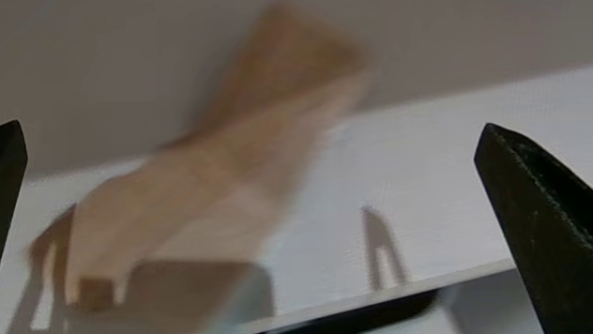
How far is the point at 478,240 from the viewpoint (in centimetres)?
24.2

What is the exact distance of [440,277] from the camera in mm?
233

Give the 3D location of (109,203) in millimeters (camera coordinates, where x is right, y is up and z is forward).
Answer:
(-66, -13, 210)

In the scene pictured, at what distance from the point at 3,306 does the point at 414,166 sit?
162 mm

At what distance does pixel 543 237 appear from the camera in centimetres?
11.1

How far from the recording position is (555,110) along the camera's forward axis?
279 millimetres

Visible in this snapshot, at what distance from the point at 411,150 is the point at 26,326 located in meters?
0.160

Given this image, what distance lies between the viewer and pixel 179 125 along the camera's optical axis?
24.2 cm

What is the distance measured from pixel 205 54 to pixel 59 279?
114mm

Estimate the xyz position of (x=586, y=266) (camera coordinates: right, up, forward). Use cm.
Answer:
(4.2, -1.5, 9.9)

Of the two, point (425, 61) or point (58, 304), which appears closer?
point (58, 304)

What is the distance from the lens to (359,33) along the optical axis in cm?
28.3

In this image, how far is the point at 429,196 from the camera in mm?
247

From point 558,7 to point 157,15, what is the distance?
7.42 inches

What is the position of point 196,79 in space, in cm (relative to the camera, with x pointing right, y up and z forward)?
(-4.3, 3.7, 25.6)

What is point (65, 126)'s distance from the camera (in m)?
0.232

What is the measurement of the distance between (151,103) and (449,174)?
12.2 cm

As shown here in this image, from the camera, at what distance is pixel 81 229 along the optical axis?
20.4cm

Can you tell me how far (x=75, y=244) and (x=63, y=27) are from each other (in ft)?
0.352

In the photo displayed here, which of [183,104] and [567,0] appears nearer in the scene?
[183,104]

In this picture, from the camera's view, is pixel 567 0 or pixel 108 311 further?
pixel 567 0
